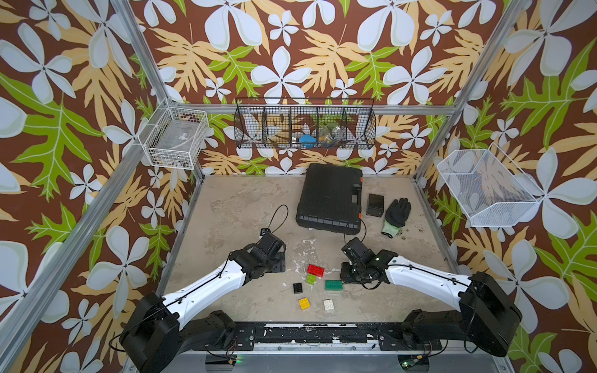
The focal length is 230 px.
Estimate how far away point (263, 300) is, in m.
0.838
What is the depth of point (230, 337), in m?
0.670
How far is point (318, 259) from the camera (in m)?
0.933
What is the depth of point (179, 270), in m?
0.908
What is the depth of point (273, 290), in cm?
85.9
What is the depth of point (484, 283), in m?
0.448
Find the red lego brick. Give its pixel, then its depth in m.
(316, 271), 0.884 m
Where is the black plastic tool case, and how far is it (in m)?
(330, 200), 1.030 m
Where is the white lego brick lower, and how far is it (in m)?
(328, 306), 0.804 m
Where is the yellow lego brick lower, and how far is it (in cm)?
(304, 302), 81.4 cm
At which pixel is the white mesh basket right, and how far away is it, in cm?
(488, 186), 80.3 cm
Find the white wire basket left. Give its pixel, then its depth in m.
(174, 137), 0.867 m
